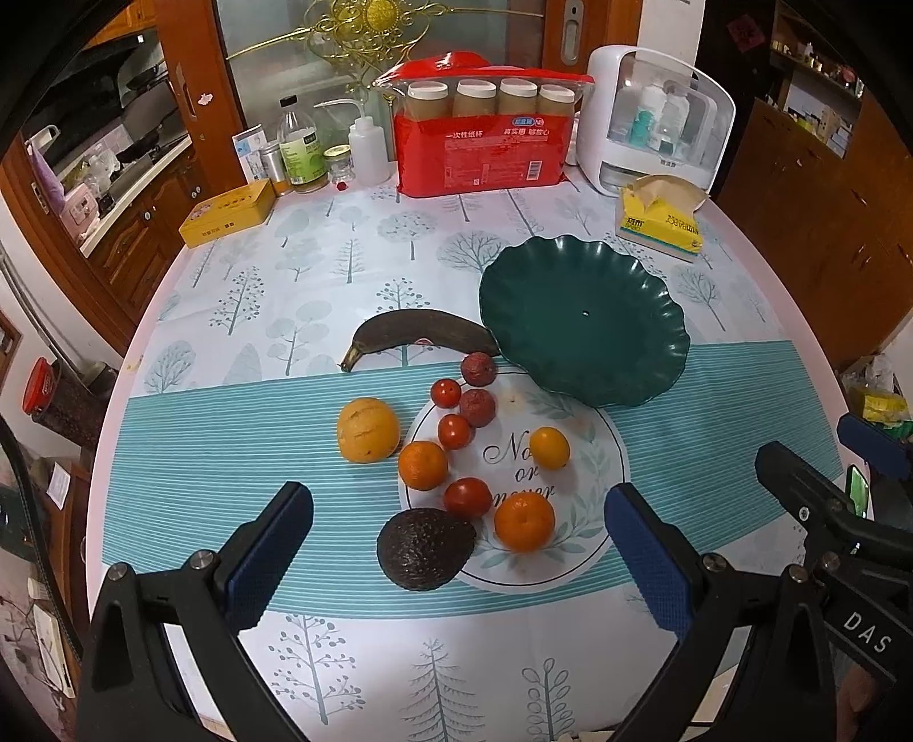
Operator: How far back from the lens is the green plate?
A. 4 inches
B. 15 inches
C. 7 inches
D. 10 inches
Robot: B
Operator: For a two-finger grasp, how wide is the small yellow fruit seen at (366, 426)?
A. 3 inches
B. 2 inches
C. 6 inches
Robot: B
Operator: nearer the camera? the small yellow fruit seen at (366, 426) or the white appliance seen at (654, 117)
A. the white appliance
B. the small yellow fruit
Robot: B
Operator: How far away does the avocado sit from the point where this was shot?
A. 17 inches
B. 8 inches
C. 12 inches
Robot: B
